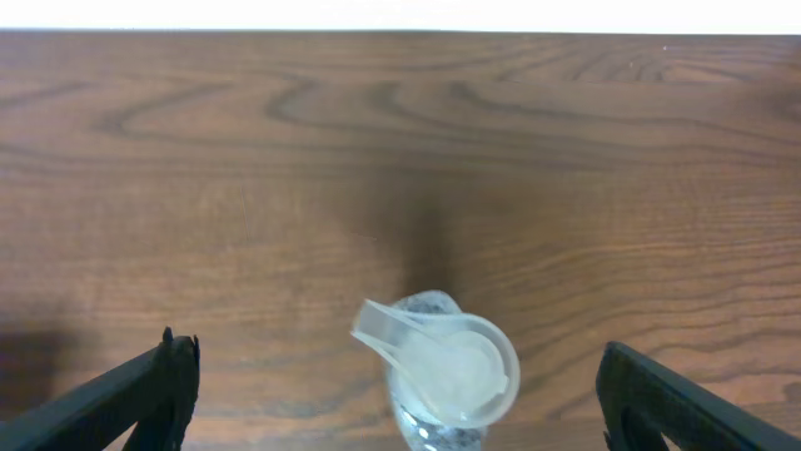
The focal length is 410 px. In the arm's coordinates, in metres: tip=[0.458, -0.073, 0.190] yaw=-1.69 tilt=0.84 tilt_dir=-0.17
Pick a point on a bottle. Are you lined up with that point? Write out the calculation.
Bottle: pixel (446, 351)
Where the gripper would land if lowered vertically: (389, 380)
Gap right in the image ≈ 0.018 m
Gap up in the image ≈ 0.008 m
Image right, in the arm's axes = (cos(yaw), sin(yaw)) = (cos(-1.69), sin(-1.69)) = (-0.119, -0.993)
Image up, in the arm's axes = (-sin(yaw), cos(yaw)) = (0.993, -0.119)
Move = gap right × image right + gap up × image up = 0.018 × (-0.119, -0.993) + 0.008 × (0.993, -0.119) = (0.006, -0.019) m
New position = tip + move = (0.458, -0.073) + (0.006, -0.019) = (0.464, -0.092) m
Distance to move = √(0.006² + (-0.019)²) = 0.01992 m
Lined up (within 0.02 m)? 0.01992 < 0.02, so yes
